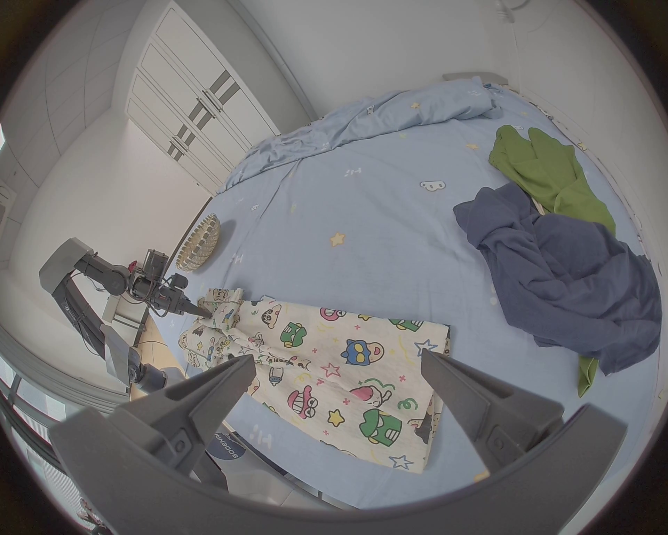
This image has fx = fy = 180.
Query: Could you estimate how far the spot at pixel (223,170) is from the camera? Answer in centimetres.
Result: Roughly 162cm from the viewpoint.
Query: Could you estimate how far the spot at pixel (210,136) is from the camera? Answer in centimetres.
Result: Roughly 122cm from the viewpoint.
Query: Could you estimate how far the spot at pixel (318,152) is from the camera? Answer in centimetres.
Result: Roughly 65cm from the viewpoint.
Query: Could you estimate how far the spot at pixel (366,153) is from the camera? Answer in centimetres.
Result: Roughly 50cm from the viewpoint.
